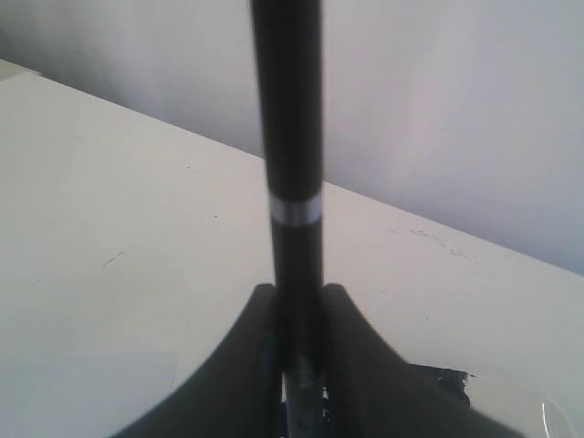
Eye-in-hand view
- depth to the surface at 564,383: 0.373 m
- est. distance the surface at 362,119 to the brush at 290,164: 0.557 m
- farther from viewpoint the brush at 290,164 vs the surface at 448,224: the surface at 448,224
- closer: the surface at 48,205 or the surface at 150,338: the surface at 150,338
- the surface at 46,172 camera range: 0.716 m
- measured depth of the surface at 336,195: 0.601 m
